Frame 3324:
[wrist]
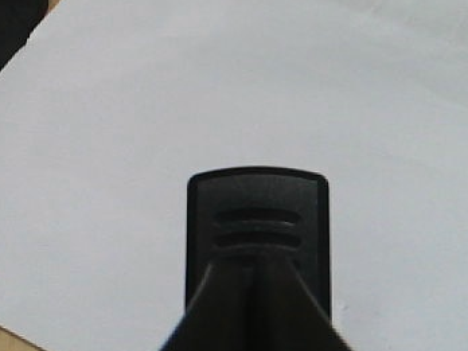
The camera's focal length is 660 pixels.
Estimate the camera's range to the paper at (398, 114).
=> 26.1 cm.
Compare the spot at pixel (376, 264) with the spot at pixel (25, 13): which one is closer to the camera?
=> The spot at pixel (376, 264).
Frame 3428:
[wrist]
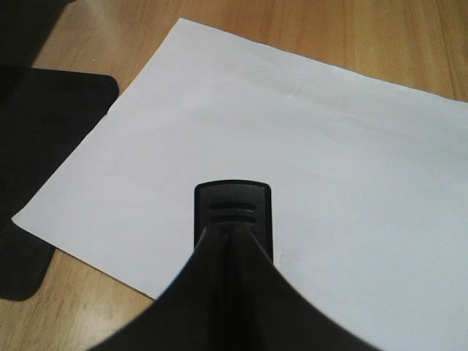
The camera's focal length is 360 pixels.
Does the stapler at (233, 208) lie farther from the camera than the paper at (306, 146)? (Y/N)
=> N.
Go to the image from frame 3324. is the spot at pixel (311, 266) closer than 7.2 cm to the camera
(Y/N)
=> N.
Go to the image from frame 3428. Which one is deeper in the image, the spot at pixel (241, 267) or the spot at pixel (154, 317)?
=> The spot at pixel (241, 267).
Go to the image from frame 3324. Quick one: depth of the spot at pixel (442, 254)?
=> 23.4 cm.
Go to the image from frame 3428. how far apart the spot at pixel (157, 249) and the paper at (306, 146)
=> 12.7 cm.
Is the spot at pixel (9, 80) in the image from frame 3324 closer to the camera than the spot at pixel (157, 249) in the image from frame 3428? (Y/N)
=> N.
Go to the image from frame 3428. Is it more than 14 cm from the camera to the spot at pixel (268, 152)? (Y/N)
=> Y.
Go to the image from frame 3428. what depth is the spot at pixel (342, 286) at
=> 21.5 cm.
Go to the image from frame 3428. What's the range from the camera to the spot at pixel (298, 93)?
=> 29.4 cm.
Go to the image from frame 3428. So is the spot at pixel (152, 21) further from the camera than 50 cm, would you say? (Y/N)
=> N.
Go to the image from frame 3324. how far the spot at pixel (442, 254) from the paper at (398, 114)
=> 5.9 cm.
